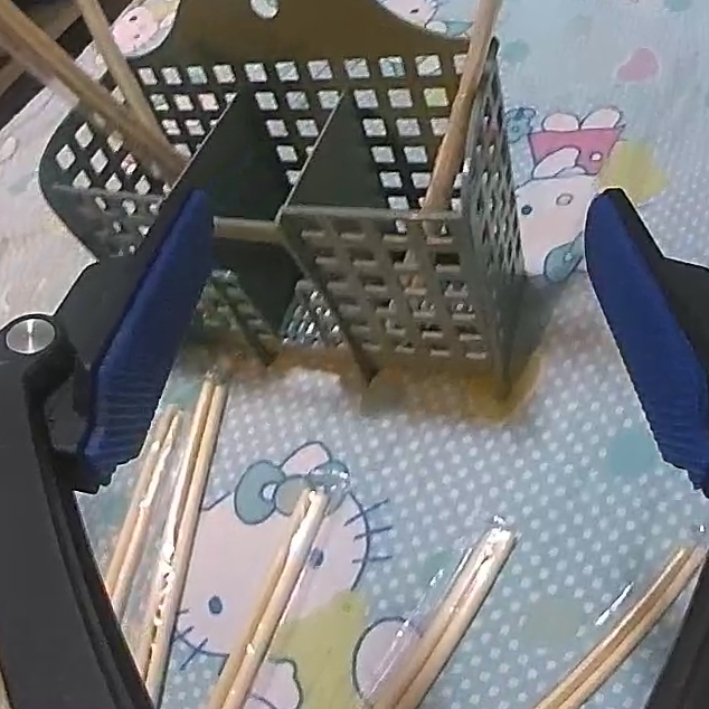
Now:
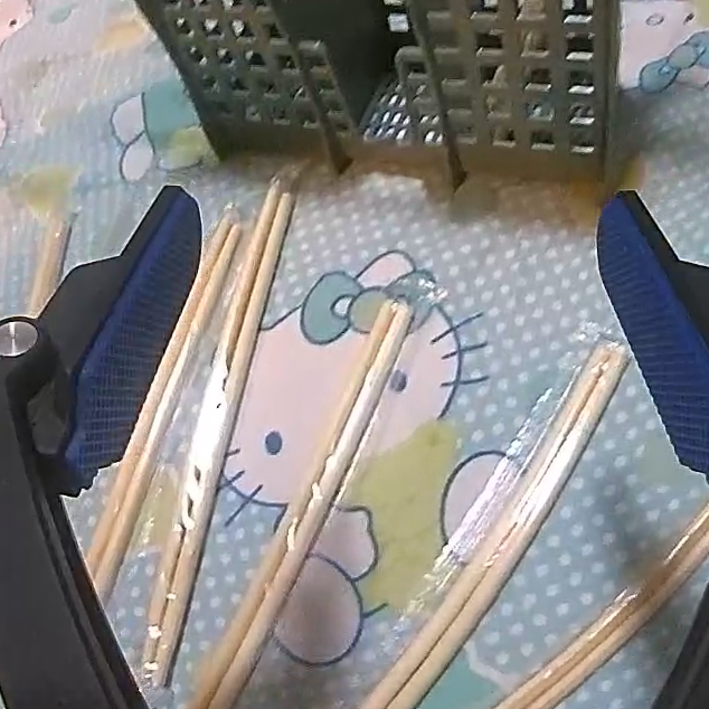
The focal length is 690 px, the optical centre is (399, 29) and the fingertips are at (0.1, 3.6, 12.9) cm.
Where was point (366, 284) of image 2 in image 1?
[288, 472]
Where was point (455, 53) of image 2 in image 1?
[346, 287]
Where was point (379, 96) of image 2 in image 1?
[292, 310]
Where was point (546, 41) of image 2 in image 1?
[424, 282]
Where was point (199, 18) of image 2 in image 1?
[123, 243]
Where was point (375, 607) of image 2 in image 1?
out of view
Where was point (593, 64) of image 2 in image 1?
[469, 295]
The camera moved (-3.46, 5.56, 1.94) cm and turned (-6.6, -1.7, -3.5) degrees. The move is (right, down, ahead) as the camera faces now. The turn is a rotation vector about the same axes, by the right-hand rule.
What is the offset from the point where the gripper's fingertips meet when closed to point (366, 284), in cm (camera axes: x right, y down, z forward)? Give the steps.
Match in image 1: (288, 472)
Lens distortion: too large to triangulate
Depth by eye: about 22.9 cm
Right of the camera: about -1.1 cm
Down from the camera: about 8.9 cm
From the fingertips = (right, down, depth) - fingertips = (-1.1, 8.9, 22.9) - (0.1, 3.6, 12.9) = (-1.2, 5.3, 10.0) cm
Would the fingertips close on that exact spot? no
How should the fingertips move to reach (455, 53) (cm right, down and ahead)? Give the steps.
Match in image 1: (346, 287)
Lens distortion: too large to triangulate
Depth by eye: about 22.1 cm
Right of the camera = (x - centre x) * depth / focal length = (455 - 399) * 22.1 / 690 = 1.8 cm
Down from the camera = (y - centre y) * depth / focal length = (53 - 29) * 22.1 / 690 = 0.8 cm
From the fingertips = (right, down, depth) - fingertips = (1.8, 0.8, 22.1) - (0.1, 3.6, 12.9) = (1.7, -2.8, 9.2) cm
Would the fingertips close on that exact spot? no
